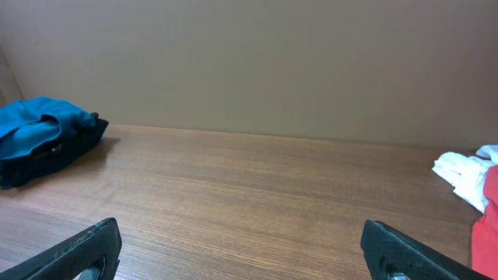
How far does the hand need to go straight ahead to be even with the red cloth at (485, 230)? 18.1 centimeters.
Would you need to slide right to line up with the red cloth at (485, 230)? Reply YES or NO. YES.
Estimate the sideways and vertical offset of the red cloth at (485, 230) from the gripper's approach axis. Right 31.3 centimeters, then down 17.5 centimeters.
